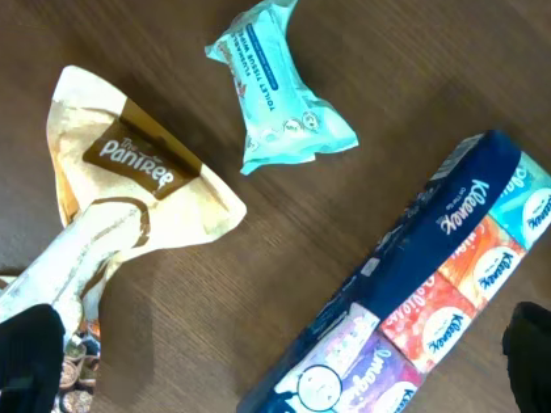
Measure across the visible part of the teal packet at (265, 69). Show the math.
Physical size ≈ 11.0 cm
Edge pixels: (243, 13), (302, 162)
Apparent size = √((302 − 243)² + (162 − 13)²) = 160 px
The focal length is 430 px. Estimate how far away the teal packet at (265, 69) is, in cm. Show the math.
Depth = focal length × physical size ÷ apparent size = 430 × 11.0 ÷ 160 = 29.6 cm
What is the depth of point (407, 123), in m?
0.346
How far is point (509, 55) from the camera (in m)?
0.365
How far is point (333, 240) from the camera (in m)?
0.328
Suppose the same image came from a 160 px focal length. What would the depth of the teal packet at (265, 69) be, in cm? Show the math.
Depth = focal length × physical size ÷ apparent size = 160 × 11.0 ÷ 160 = 11.0 cm
